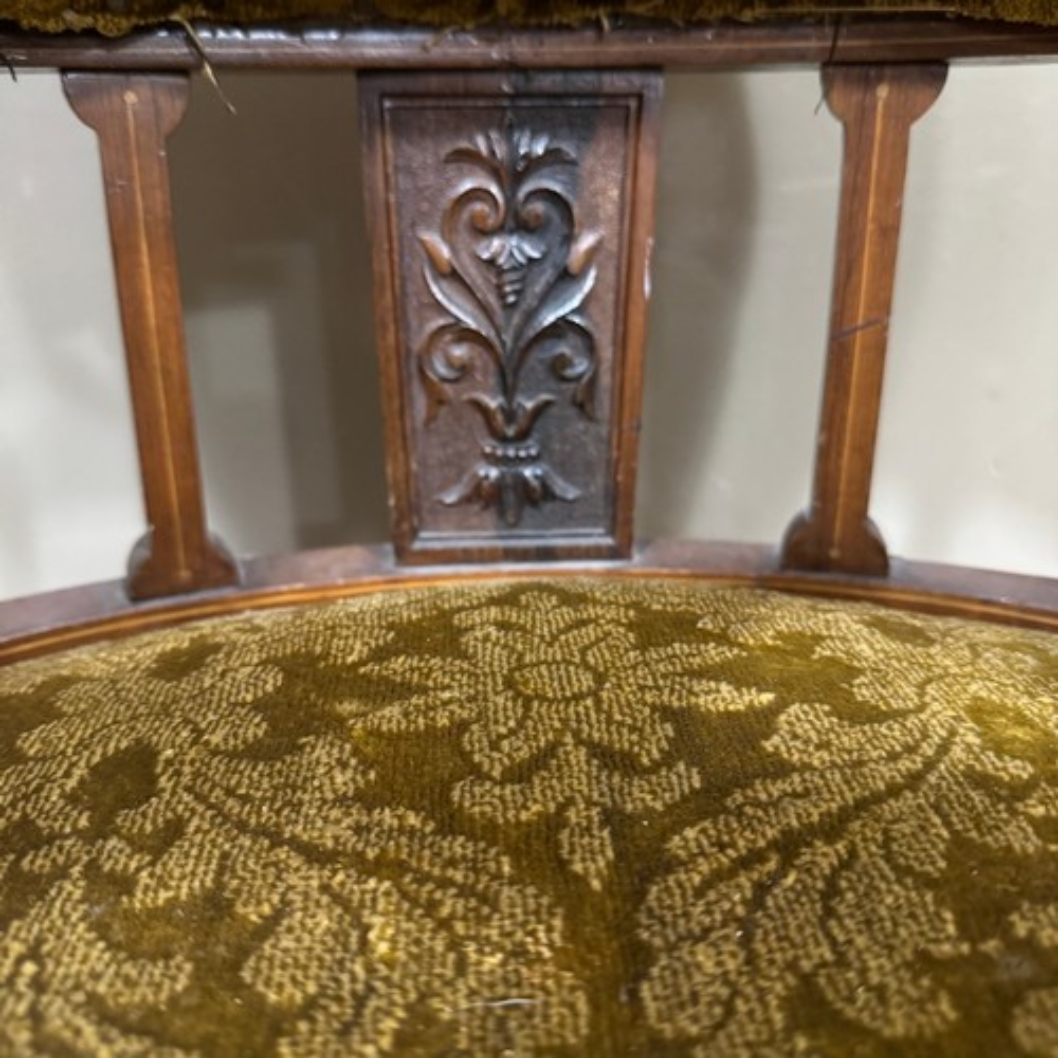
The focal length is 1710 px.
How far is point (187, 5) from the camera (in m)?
0.557
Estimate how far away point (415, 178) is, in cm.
59.6
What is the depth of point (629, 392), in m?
0.627
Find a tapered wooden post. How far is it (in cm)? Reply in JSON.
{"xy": [153, 324], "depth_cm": 60.1}
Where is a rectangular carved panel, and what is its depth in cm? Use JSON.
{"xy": [513, 305], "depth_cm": 61.4}
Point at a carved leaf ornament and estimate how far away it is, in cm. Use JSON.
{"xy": [508, 309], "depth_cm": 61.4}
